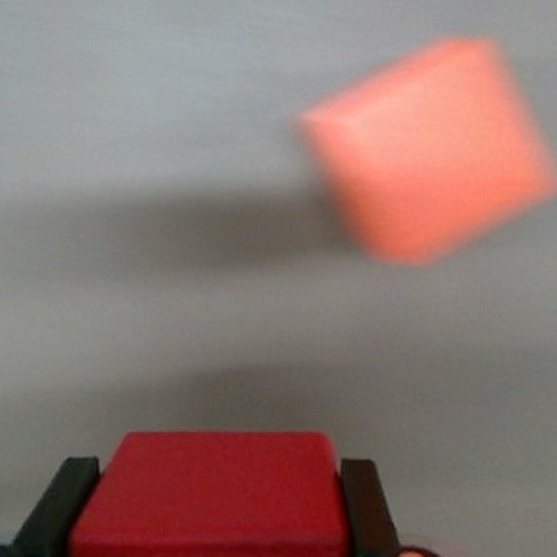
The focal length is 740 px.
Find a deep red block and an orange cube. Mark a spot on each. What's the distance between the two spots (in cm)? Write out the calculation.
Deep red block: pixel (203, 544), depth ≈ 12.2 cm
Orange cube: pixel (432, 150), depth ≈ 21.8 cm
Offset across the image ≈ 9.6 cm
Depth offset = 21.8 − 12.2 = 9.6 cm
Distance = √(offset across the image² + depth offset²) = √(9.6² + 9.6²) = 13.6 cm
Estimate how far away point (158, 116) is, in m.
0.245
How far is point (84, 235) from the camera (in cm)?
24.9
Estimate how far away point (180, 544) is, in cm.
12.2
